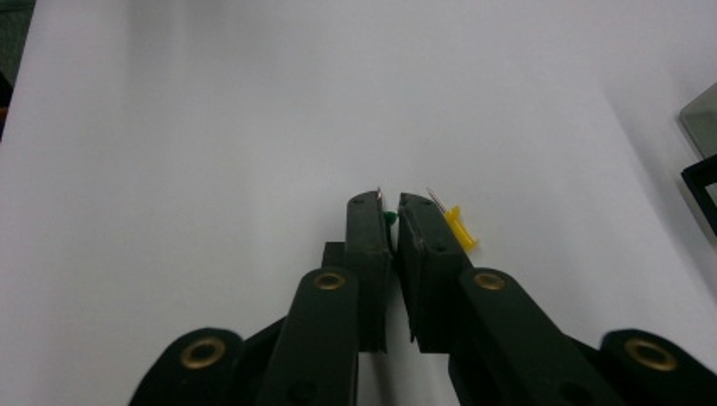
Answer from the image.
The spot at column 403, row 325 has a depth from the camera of 10 cm.
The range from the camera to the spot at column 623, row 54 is 14 cm.
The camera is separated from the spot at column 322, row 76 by 14 cm.
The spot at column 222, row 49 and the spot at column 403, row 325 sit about 12 cm from each other.
